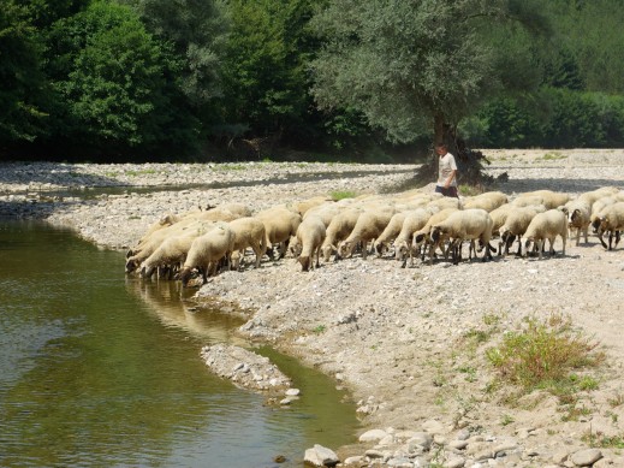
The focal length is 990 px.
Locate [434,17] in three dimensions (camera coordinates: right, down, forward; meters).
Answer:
(4.53, -7.99, 36.44)

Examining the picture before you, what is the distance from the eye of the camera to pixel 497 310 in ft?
48.7

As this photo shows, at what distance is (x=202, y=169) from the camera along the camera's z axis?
53049 millimetres

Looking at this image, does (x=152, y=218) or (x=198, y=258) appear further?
(x=152, y=218)

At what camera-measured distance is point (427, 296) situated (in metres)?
16.6

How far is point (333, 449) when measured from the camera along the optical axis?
10.6m

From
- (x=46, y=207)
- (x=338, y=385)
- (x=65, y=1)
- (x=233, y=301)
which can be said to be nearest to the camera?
(x=338, y=385)

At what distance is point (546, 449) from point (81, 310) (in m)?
10.4

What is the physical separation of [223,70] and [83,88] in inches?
516

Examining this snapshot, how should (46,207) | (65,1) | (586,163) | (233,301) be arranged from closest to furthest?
(233,301) → (46,207) → (65,1) → (586,163)

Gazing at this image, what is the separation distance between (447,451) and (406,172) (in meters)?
43.5

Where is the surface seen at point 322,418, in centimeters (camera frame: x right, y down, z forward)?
(13, 218, 1171)

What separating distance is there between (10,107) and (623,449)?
46.5 metres

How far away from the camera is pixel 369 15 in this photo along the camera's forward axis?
1471 inches

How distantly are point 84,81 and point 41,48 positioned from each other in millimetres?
4487

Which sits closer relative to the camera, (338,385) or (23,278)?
(338,385)

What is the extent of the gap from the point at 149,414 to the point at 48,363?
2.97m

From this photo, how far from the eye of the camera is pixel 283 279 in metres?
19.5

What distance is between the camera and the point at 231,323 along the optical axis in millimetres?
16958

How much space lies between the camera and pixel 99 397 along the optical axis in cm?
1260

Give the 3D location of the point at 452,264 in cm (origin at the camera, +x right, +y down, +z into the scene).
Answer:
(274, 59, 1924)

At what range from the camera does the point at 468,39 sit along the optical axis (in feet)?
121

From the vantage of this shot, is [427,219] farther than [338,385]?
Yes
